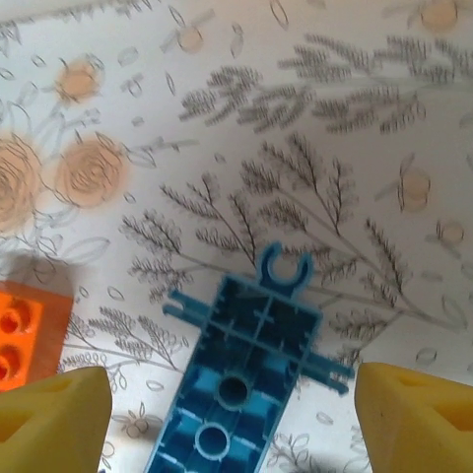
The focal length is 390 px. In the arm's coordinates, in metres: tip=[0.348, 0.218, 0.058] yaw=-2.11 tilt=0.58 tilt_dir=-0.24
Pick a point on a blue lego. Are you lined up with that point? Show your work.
Blue lego: pixel (252, 352)
Where the gripper would land: (247, 362)
Gap right in the picture: about 0.002 m
Gap up in the picture: about 0.002 m
Picture right, in the arm's axes = (cos(yaw), sin(yaw)) = (cos(-2.11), sin(-2.11)) = (-0.513, -0.858)
Picture up, in the arm's axes = (-sin(yaw), cos(yaw)) = (0.858, -0.513)
Move = gap right * picture right + gap up * picture up = 0.002 * (-0.513, -0.858) + 0.002 * (0.858, -0.513) = (0.001, -0.003) m
New position = tip + move = (0.348, 0.218) + (0.001, -0.003) = (0.349, 0.215) m
Length of the move = sqrt(0.001^2 + (-0.003)^2) = 0.003 m
Lined up (within 0.02 m)? 0.003 < 0.02, so yes
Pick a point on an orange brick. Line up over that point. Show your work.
Orange brick: pixel (12, 325)
Where the gripper would land: (247, 362)
Gap right in the picture: about -0.082 m
Gap up in the picture: about 0.010 m
Picture right, in the arm's axes = (cos(yaw), sin(yaw)) = (cos(-2.11), sin(-2.11)) = (-0.513, -0.858)
Picture up, in the arm's axes = (-sin(yaw), cos(yaw)) = (0.858, -0.513)
Move = gap right * picture right + gap up * picture up = -0.082 * (-0.513, -0.858) + 0.010 * (0.858, -0.513) = (0.051, 0.065) m
New position = tip + move = (0.348, 0.218) + (0.051, 0.065) = (0.399, 0.283) m
Length of the move = sqrt(0.051^2 + 0.065^2) = 0.083 m
Lined up already (within 0.02 m)? 0.083 >= 0.02, so no
